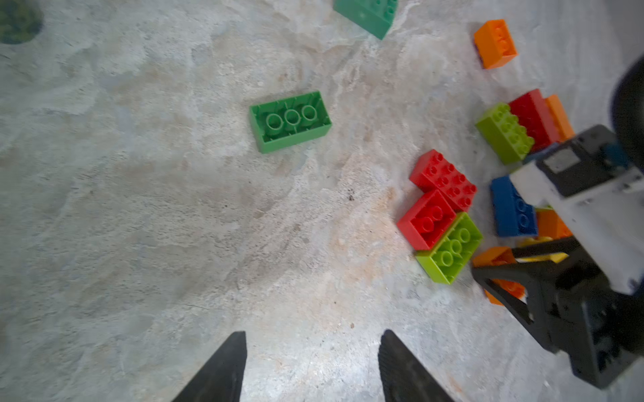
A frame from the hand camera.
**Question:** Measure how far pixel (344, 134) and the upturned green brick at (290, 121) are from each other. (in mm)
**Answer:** Roughly 57 millimeters.

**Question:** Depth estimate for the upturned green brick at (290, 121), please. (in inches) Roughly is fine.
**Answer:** I'd estimate 8 inches.

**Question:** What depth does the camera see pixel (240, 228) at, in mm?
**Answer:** Pixel (240, 228) sits about 181 millimeters away.

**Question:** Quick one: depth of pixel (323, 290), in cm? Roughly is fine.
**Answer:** I'd say 19 centimeters.

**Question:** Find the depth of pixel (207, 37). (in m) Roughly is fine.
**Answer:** Around 0.20 meters.

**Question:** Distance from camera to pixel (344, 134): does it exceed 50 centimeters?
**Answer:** no

